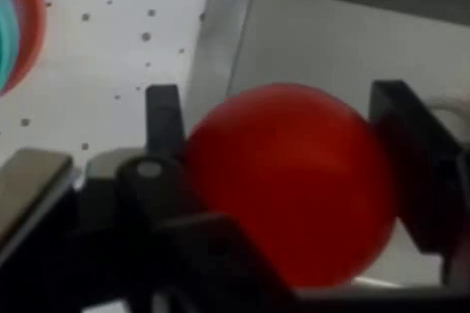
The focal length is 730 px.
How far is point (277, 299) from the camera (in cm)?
8.7
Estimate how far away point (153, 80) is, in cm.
26.4
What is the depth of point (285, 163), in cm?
14.6
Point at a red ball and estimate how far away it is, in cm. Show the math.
Pixel: (286, 155)
Edges: (223, 103), (380, 252)
Apparent size = √((380 - 223)² + (252 - 103)²) = 216 px
Actual size ≈ 4.4 cm
Distance = focal length · actual size / apparent size = 730 · 4.4 / 216 = 14.9 cm
